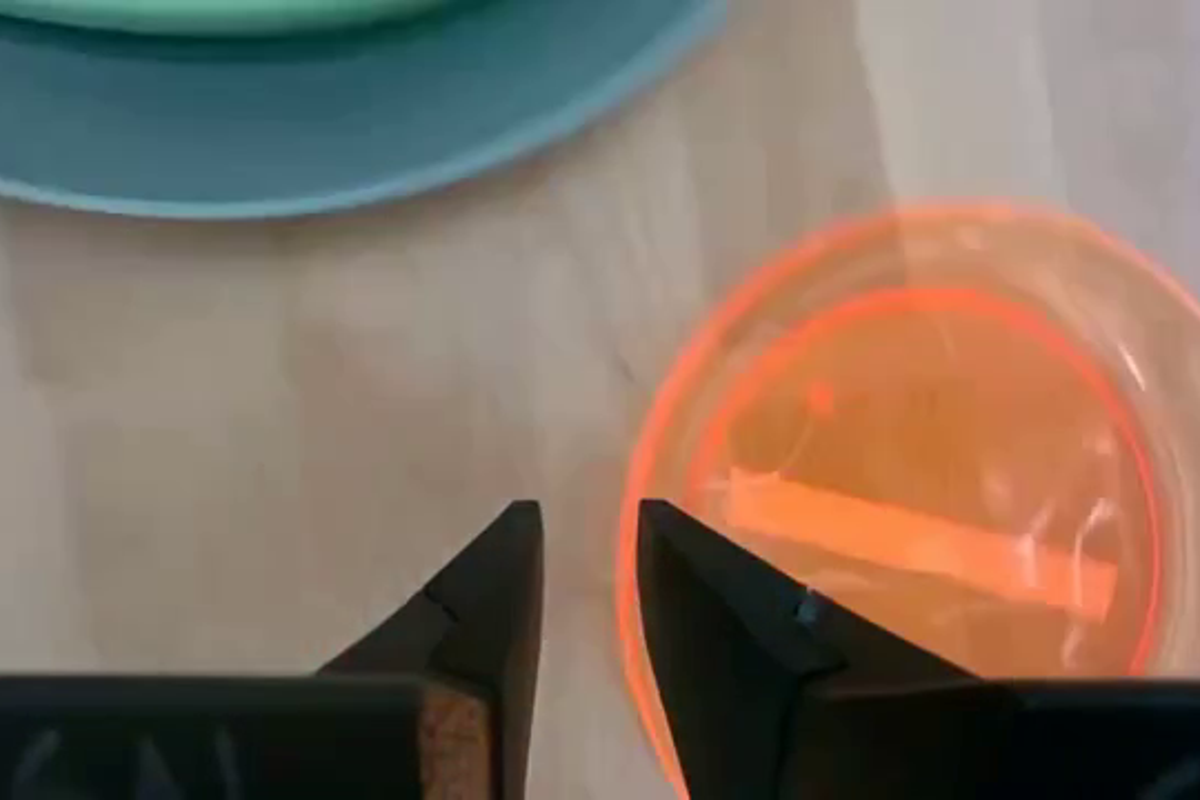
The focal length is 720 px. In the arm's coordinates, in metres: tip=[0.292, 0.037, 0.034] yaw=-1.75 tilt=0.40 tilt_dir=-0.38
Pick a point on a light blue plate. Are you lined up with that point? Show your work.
Light blue plate: at (250, 138)
Where the gripper would land: (549, 498)
Gap right in the picture ≈ -0.057 m
Gap up in the picture ≈ 0.067 m
Picture right, in the arm's axes = (cos(yaw), sin(yaw)) = (cos(-1.75), sin(-1.75)) = (-0.178, -0.984)
Picture up, in the arm's axes = (-sin(yaw), cos(yaw)) = (0.984, -0.178)
Move = gap right · picture right + gap up · picture up = -0.057 · (-0.178, -0.984) + 0.067 · (0.984, -0.178) = (0.076, 0.044) m
Goal = tip + move = (0.292, 0.037) + (0.076, 0.044) = (0.368, 0.081) m
Length of the move = √(0.076² + 0.044²) = 0.088 m
Lined up (within 0.02 m)? 0.088 ≥ 0.02, so no
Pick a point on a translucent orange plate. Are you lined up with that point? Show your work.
Translucent orange plate: at (914, 490)
Where the gripper would land: (549, 498)
Gap right in the picture ≈ 0.083 m
Gap up in the picture ≈ 0.001 m
Picture right, in the arm's axes = (cos(yaw), sin(yaw)) = (cos(-1.75), sin(-1.75)) = (-0.178, -0.984)
Picture up, in the arm's axes = (-sin(yaw), cos(yaw)) = (0.984, -0.178)
Move = gap right · picture right + gap up · picture up = 0.083 · (-0.178, -0.984) + 0.001 · (0.984, -0.178) = (-0.014, -0.082) m
Goal = tip + move = (0.292, 0.037) + (-0.014, -0.082) = (0.278, -0.045) m
Length of the move = √((-0.014)² + (-0.082)²) = 0.083 m
Lined up (within 0.02 m)? 0.083 ≥ 0.02, so no
